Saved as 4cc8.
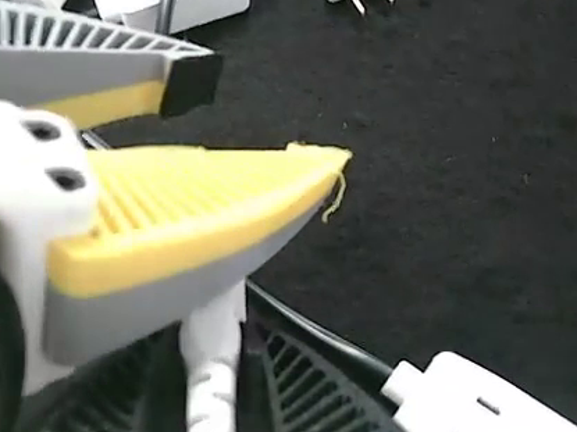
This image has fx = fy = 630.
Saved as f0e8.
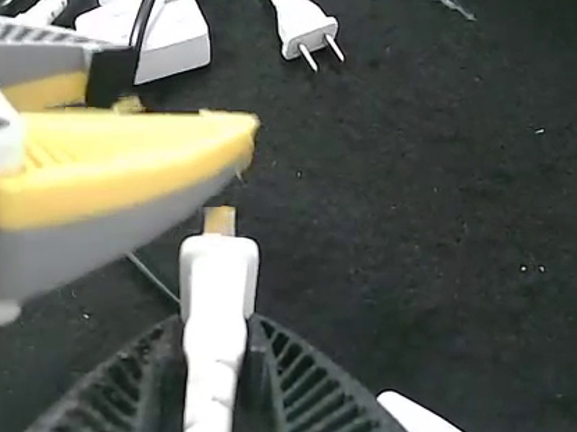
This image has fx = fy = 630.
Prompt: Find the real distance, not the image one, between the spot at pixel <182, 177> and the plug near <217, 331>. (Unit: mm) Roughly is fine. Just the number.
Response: 31

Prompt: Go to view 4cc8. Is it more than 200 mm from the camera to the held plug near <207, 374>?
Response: No

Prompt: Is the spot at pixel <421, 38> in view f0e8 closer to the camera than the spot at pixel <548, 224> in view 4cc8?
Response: No

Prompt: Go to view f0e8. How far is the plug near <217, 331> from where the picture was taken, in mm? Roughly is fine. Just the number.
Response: 120

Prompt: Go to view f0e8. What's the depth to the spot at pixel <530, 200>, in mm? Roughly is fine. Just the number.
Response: 243

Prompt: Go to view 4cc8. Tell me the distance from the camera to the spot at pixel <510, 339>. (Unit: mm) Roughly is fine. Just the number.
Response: 195

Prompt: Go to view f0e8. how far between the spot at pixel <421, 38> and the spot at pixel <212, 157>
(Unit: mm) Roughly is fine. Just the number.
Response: 192

